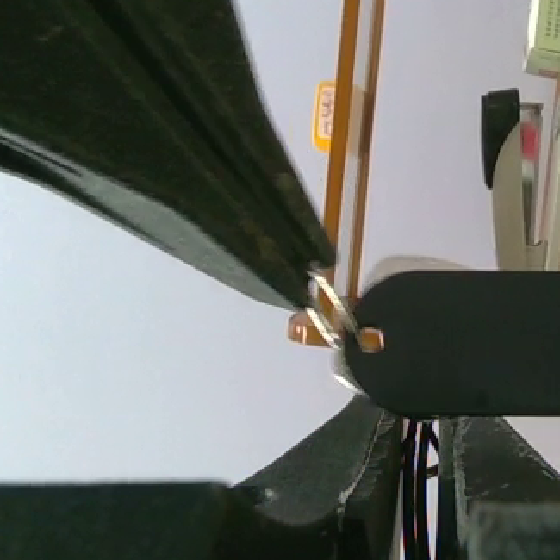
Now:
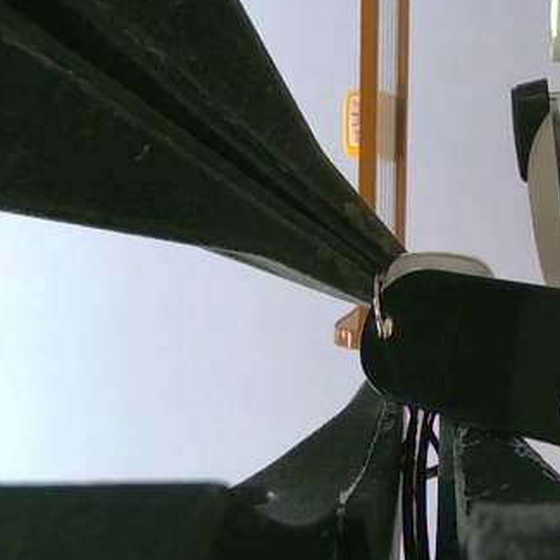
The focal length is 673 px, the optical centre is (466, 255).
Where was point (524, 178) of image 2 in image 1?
[489, 185]
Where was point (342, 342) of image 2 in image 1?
[296, 336]
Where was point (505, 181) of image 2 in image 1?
[467, 188]
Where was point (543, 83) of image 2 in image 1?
[514, 93]
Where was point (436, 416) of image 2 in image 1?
on the gripper
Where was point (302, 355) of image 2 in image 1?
[240, 352]
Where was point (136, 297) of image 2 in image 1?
[64, 280]
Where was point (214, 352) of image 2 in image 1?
[145, 343]
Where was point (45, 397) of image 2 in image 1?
out of view
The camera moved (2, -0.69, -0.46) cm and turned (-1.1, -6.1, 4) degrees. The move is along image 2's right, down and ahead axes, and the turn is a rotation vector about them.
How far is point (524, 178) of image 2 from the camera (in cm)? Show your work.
Match in image 1: (489, 185)
Lens distortion: small
Without the rotation = (489, 185) rotated by (1.1, 6.1, -4) degrees = (556, 167)
Shift in x = 556 − 524 = 32 px
Pixels from centre = 556 − 466 = 90 px
Depth = (focal length × move right − pixels from centre × move ahead) ÷ shift = (673 × 2 − 90 × (-0.46)) ÷ 32 = (1346 − (-41.4)) ÷ 32 = 1387.4 ÷ 32 = 43.4 cm
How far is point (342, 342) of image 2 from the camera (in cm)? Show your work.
Match in image 1: (296, 336)
Lens distortion: small
Without the rotation = (296, 336) rotated by (1.1, 6.1, -4) degrees = (376, 330)
Shift in x = 376 − 342 = 34 px
Pixels from centre = 376 − 466 = -90 px
Depth = (focal length × move right − pixels from centre × move ahead) ÷ shift = (673 × 2 − (-90) × (-0.46)) ÷ 34 = (1346 − 41.4) ÷ 34 = 1304.6 ÷ 34 = 38.4 cm
